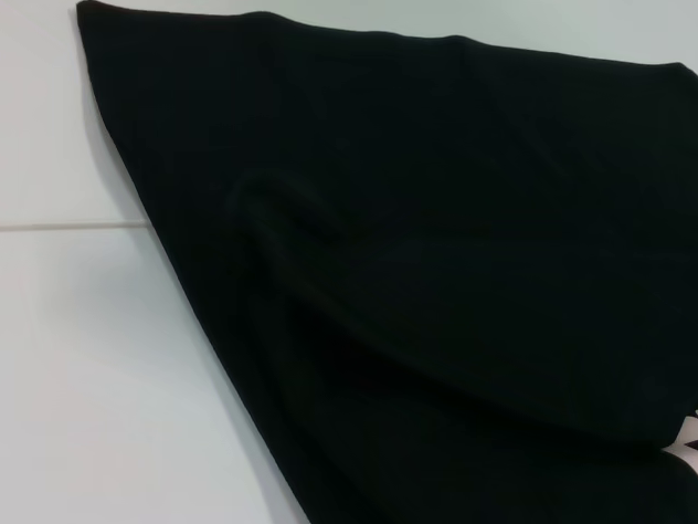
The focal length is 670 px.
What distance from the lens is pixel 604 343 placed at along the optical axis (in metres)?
0.309

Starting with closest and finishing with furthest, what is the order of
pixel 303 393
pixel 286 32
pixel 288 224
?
pixel 303 393
pixel 288 224
pixel 286 32

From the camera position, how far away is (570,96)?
0.491m

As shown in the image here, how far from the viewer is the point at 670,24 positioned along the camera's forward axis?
0.733 m

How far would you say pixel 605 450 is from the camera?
0.863 feet

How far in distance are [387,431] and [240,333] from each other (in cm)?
6.6

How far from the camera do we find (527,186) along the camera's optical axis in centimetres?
39.2

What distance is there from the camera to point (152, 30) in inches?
15.82

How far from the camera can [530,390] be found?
271 mm

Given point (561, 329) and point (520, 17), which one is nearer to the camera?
point (561, 329)

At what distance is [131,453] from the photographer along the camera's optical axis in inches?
8.35

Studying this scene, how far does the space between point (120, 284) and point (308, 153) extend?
0.447 feet

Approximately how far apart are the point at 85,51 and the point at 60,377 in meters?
0.217

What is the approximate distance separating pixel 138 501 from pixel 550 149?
0.329 metres

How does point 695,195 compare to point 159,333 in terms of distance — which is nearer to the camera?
point 159,333

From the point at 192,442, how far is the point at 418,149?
230 mm

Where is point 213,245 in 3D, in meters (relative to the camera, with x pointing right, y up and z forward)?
(-0.057, 0.007, 0.284)

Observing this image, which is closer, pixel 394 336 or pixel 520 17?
pixel 394 336

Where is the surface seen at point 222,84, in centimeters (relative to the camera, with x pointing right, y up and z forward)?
(-7.2, 10.1, 38.3)

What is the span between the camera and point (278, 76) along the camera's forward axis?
15.96 inches

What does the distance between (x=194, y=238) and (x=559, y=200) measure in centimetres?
21.5

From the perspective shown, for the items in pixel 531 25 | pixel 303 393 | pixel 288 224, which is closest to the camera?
pixel 303 393

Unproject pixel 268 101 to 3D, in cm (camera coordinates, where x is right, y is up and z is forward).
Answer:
(-4.6, 9.2, 38.6)
